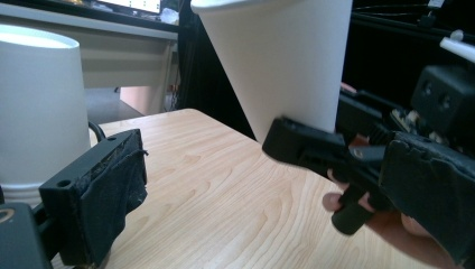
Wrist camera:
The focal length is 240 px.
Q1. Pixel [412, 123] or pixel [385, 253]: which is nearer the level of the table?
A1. Pixel [385, 253] is lower.

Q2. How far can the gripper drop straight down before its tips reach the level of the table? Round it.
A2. I'd estimate 19 cm.

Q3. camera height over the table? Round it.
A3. It's 24 cm up.

